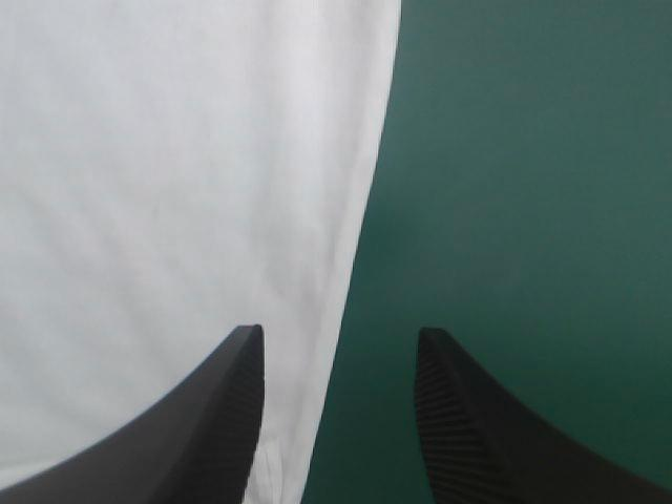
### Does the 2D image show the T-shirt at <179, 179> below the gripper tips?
no

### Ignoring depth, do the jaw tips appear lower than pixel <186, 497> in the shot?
no

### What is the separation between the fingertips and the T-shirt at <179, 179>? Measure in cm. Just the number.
13.6

